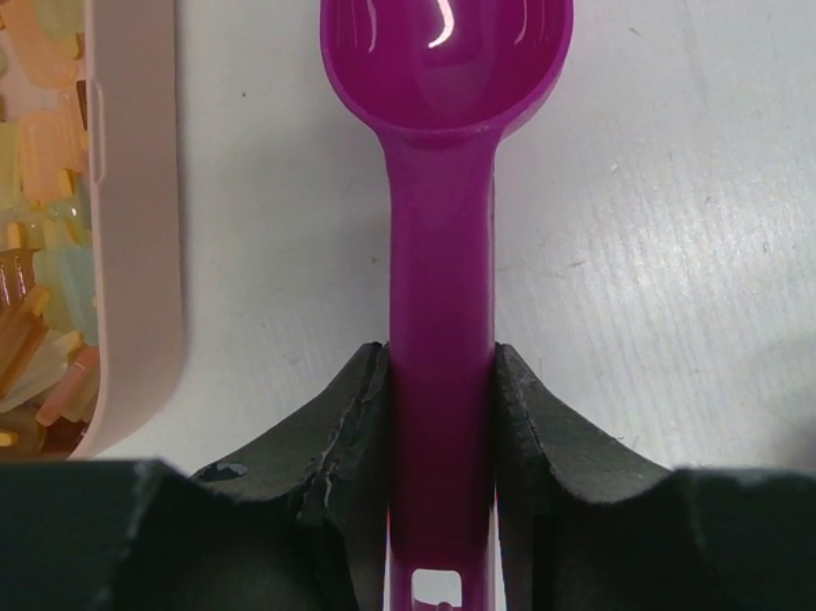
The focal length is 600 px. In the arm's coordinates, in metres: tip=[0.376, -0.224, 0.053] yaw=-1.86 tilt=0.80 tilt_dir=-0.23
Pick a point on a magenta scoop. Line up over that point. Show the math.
Magenta scoop: pixel (445, 15)
Spot straight below the gripper: (445, 360)
Error right in the picture ~ -0.001 m
Error up in the picture ~ 0.083 m
Picture right, in the arm's axes = (cos(yaw), sin(yaw)) = (cos(-1.86), sin(-1.86)) = (-0.285, -0.958)
Picture up, in the arm's axes = (-sin(yaw), cos(yaw)) = (0.958, -0.285)
Move = error right * picture right + error up * picture up = -0.001 * (-0.285, -0.958) + 0.083 * (0.958, -0.285) = (0.080, -0.023) m
New position = tip + move = (0.376, -0.224) + (0.080, -0.023) = (0.456, -0.247) m
Distance to move = sqrt(0.080**2 + (-0.023)**2) = 0.083 m
Lined up to begin with (within 0.02 m)? 0.083 >= 0.02, so no
